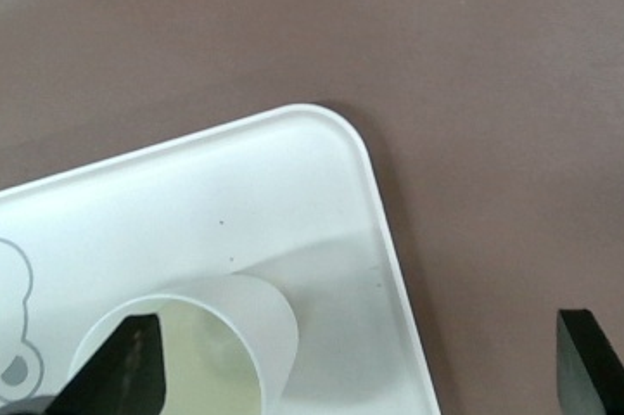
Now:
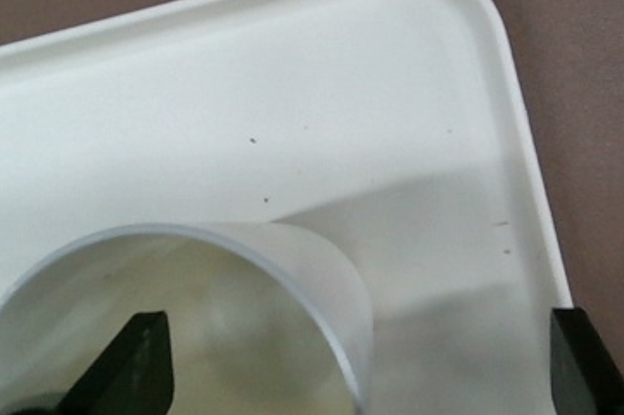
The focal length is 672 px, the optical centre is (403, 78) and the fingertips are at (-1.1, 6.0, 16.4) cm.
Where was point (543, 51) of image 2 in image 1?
[397, 158]
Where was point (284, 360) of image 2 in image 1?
[245, 355]
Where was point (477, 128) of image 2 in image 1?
[357, 210]
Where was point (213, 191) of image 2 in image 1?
[198, 255]
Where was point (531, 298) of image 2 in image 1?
[392, 314]
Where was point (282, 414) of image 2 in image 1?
[244, 388]
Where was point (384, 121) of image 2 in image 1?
[300, 208]
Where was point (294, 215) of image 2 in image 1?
[247, 268]
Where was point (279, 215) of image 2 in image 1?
[238, 268]
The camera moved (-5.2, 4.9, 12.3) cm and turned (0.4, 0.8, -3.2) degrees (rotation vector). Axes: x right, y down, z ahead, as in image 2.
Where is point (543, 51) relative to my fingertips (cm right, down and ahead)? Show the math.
Same point in image 1: (397, 158)
Lens distortion: small
With the camera's turn undone = (397, 158) rotated by (-0.4, -0.8, 3.2) degrees = (383, 162)
Parallax in x = 383 - 543 = -160 px
Pixels from centre = 383 - 403 = -20 px
Depth = (focal length × move right - pixels from centre × move ahead) / parallax = (672 × (-5.2) - (-20) × 12.3) / (-160) = (-3494.4 - (-246)) / (-160) = -3248.4 / (-160) = 20.3 cm
Right of the camera = (x - centre x) × depth / focal length = (543 - 403) × 20.3 / 672 = 4.2 cm
Down from the camera = (y - centre y) × depth / focal length = (51 - 78) × 20.3 / 672 = -0.8 cm
From the fingertips = (right, down, depth) - fingertips = (4.2, -0.8, 20.3) - (-1.1, 6.0, 16.4) = (5.3, -6.8, 3.9) cm
Between the fingers? no
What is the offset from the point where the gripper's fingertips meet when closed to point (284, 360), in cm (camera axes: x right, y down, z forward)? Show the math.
Same point in image 1: (245, 355)
Lens distortion: small
With the camera's turn undone = (245, 355) rotated by (-0.4, -0.8, 3.2) degrees = (219, 352)
Parallax in x = 219 - 284 = -65 px
Pixels from centre = 219 - 403 = -184 px
Depth = (focal length × move right - pixels from centre × move ahead) / parallax = (672 × (-5.2) - (-184) × 12.3) / (-65) = (-3494.4 - (-2263.2)) / (-65) = -1231.2 / (-65) = 18.9 cm
Right of the camera = (x - centre x) × depth / focal length = (284 - 403) × 18.9 / 672 = -3.3 cm
Down from the camera = (y - centre y) × depth / focal length = (360 - 78) × 18.9 / 672 = 7.9 cm
From the fingertips = (right, down, depth) - fingertips = (-3.3, 7.9, 18.9) - (-1.1, 6.0, 16.4) = (-2.2, 1.9, 2.5) cm
Between the fingers? no
